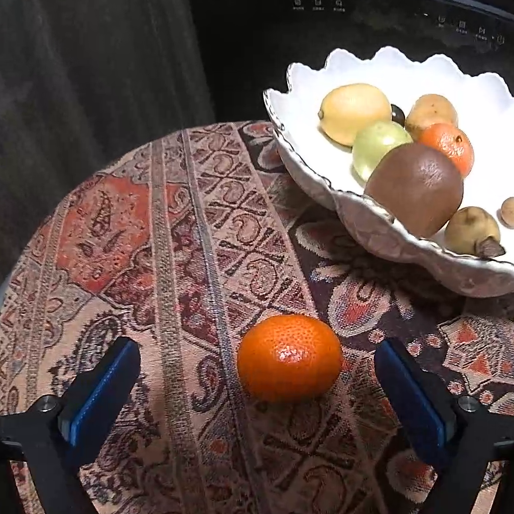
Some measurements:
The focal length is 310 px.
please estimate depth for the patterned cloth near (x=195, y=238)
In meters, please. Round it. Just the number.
0.21
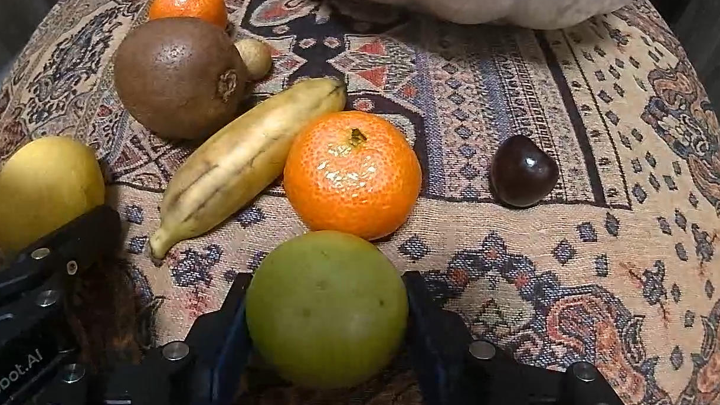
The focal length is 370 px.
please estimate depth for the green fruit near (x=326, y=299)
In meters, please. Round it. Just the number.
0.08
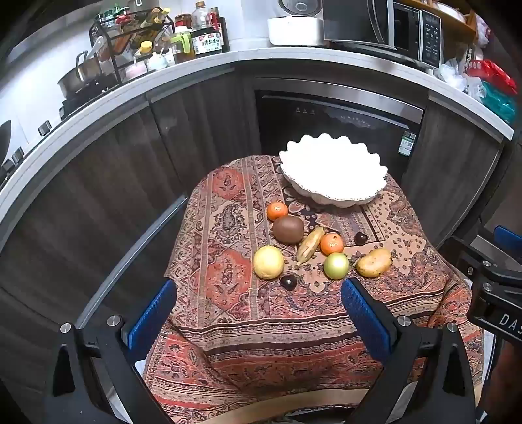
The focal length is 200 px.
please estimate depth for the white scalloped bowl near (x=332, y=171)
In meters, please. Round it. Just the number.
0.53
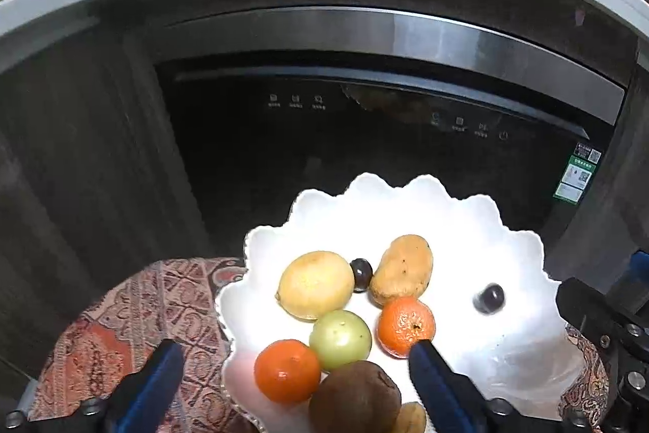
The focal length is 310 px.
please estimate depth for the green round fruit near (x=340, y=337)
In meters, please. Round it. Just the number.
0.21
